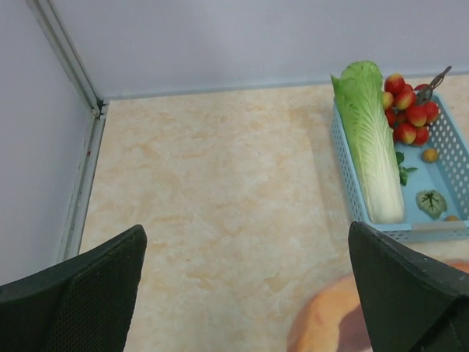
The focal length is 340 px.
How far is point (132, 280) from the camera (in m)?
0.124
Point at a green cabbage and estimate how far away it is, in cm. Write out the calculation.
Location: (356, 87)
Endpoints: (350, 147), (392, 139)
Apparent size = sqrt((392 - 350)**2 + (147 - 139)**2) = 43 px
Actual size ~ 7.0 cm
Distance from the camera = focal length * actual size / apparent size = 340 * 7.0 / 43 = 55.3 cm
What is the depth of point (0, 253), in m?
0.474
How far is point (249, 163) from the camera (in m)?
0.666
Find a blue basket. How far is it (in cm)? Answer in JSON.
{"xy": [453, 176], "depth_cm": 60.3}
